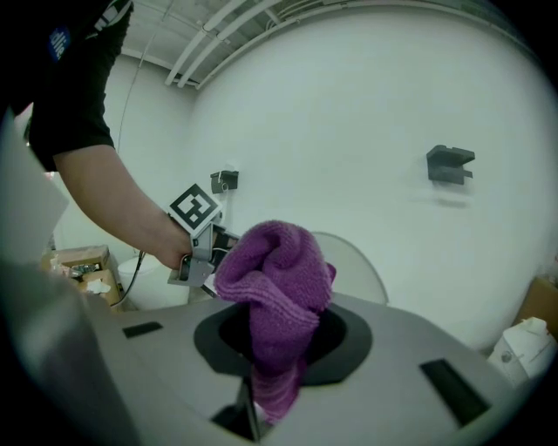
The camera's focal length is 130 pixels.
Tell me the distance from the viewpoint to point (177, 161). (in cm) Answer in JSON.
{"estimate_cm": 125.1}

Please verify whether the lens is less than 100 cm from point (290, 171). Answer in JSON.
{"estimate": true}

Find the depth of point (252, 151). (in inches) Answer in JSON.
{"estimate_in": 28.3}

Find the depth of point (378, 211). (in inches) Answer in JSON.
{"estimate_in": 16.8}

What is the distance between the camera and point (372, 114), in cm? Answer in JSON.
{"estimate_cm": 39.0}

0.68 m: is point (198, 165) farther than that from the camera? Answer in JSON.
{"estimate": true}

